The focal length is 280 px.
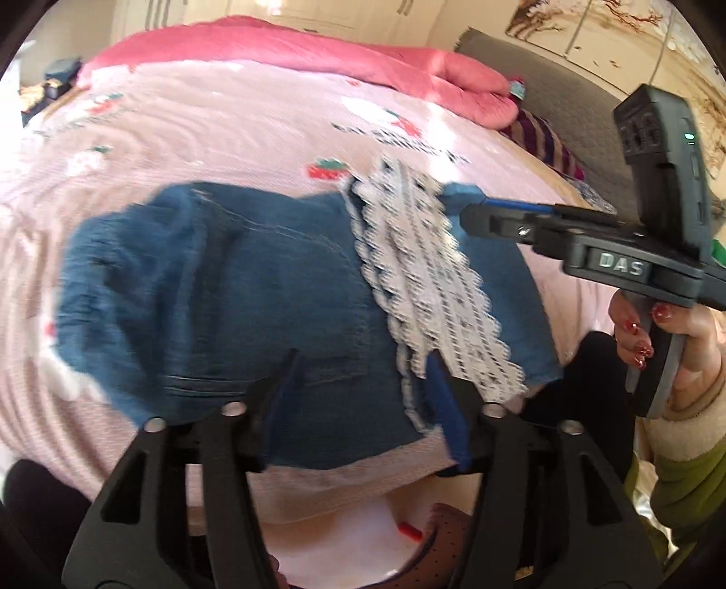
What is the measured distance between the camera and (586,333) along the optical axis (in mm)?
255

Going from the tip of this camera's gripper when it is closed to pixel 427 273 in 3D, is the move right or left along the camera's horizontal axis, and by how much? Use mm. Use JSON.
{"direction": "right", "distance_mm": 42}

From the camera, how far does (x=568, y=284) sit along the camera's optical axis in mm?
282

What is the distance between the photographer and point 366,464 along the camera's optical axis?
12.1 centimetres

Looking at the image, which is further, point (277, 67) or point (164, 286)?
point (277, 67)

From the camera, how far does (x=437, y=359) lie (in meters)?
0.108

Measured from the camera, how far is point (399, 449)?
125 mm

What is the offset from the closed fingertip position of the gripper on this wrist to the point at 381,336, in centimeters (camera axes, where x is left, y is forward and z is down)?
(-1.0, 1.4, -1.0)

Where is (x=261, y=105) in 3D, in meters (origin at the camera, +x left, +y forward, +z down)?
(0.135, 0.297, -0.246)

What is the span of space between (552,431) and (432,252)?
0.475 feet

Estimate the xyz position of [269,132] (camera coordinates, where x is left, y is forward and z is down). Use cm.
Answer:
(10.5, 26.6, -17.7)

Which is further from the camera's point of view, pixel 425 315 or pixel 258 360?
pixel 425 315

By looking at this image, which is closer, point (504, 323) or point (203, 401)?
point (203, 401)

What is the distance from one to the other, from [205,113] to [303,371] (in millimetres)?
327

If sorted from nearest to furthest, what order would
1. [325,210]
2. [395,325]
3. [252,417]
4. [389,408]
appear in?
[252,417] < [389,408] < [395,325] < [325,210]

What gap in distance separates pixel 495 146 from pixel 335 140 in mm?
451

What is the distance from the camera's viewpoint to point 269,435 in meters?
0.073

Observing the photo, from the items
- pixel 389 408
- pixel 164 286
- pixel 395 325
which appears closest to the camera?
pixel 164 286

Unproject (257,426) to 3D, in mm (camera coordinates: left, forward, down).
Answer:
(31, 70, 40)

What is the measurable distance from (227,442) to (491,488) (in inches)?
2.62

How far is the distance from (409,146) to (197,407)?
39.3cm

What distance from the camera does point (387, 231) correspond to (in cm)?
18.3

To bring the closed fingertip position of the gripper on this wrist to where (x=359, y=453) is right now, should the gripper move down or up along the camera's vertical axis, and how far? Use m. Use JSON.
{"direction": "down", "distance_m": 0.041}

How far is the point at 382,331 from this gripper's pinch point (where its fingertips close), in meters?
0.023

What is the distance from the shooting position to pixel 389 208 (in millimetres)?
192

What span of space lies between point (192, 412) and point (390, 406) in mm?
90

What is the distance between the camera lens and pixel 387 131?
0.366 meters
